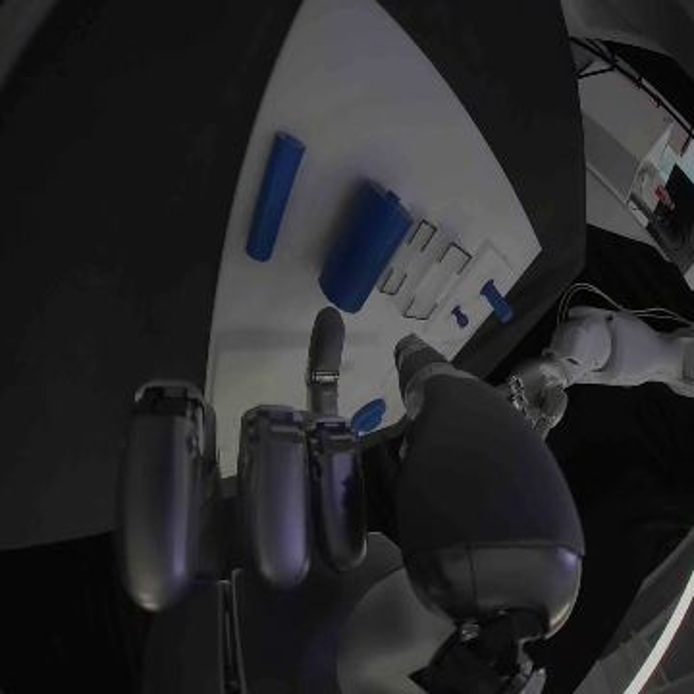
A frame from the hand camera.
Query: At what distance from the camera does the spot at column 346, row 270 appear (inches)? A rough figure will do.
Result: 6 in.
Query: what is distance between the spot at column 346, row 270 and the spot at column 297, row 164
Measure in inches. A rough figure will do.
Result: 2 in.
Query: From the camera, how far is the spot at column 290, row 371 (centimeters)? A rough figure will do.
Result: 21 cm.
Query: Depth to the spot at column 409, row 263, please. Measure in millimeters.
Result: 198 mm.
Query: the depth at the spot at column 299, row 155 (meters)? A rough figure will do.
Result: 0.10 m.
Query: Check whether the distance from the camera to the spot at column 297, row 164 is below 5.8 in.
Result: Yes.
